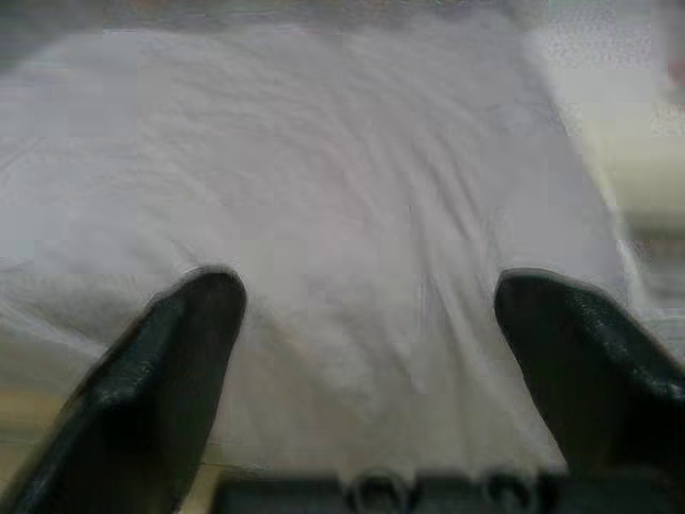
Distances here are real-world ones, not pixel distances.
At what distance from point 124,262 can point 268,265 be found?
0.581ft

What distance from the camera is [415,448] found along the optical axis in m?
0.45

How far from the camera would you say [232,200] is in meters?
0.57

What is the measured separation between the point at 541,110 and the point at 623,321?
696 mm

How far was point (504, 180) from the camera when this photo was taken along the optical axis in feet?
1.75

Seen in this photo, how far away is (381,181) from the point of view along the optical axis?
56.9 centimetres

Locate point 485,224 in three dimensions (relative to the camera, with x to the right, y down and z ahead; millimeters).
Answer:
(160, -32, 478)

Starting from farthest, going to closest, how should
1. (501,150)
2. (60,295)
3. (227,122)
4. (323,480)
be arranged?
(227,122) → (501,150) → (60,295) → (323,480)

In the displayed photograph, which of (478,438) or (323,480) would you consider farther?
(478,438)

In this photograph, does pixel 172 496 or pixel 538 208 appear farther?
pixel 538 208

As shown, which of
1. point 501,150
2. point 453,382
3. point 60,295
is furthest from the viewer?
point 501,150

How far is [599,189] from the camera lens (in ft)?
1.76

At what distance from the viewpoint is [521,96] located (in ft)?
2.34

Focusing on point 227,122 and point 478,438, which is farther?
point 227,122

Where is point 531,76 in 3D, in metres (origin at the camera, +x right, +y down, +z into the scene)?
(0.348, -0.322, 0.781)

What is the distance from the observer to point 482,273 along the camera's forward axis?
435mm

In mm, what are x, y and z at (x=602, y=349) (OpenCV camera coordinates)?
(39, 14, 64)

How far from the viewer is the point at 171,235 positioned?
532mm

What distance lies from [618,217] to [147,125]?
75.1cm

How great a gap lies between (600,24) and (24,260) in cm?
122.3

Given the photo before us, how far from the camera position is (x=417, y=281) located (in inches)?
17.57

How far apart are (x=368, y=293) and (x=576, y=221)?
0.26m

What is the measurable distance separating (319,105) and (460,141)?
0.947 feet
